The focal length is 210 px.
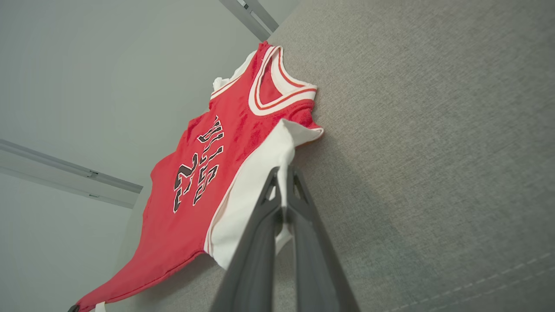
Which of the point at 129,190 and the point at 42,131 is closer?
the point at 42,131

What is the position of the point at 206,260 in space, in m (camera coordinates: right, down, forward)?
(-0.083, 0.124, 0.247)

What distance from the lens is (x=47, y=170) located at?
885 mm

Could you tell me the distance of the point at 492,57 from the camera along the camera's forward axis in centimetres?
12.7

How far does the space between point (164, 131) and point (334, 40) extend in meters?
0.876

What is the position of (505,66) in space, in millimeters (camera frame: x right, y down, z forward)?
(134, -52, 120)

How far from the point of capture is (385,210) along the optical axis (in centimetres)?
14.0

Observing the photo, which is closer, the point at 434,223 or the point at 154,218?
the point at 434,223

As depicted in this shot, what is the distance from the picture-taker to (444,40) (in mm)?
152

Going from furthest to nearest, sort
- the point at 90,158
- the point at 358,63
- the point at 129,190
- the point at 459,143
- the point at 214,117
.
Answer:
the point at 129,190, the point at 90,158, the point at 214,117, the point at 358,63, the point at 459,143

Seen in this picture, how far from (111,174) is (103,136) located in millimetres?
248

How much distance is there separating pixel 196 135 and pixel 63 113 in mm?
772

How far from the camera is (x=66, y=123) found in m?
0.811

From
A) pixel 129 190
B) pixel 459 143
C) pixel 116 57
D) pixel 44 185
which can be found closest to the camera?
pixel 459 143

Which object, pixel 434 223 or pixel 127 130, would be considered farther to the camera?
pixel 127 130

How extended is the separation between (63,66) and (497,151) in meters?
1.034

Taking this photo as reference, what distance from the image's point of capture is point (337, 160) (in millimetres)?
177

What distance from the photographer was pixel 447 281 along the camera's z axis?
10.9cm

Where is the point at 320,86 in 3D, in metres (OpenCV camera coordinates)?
(0.044, -0.070, 0.223)

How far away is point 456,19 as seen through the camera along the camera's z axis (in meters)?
0.151

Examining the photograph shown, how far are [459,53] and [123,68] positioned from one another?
35.15 inches

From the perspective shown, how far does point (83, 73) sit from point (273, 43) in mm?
733

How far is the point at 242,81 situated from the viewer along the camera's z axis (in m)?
0.360
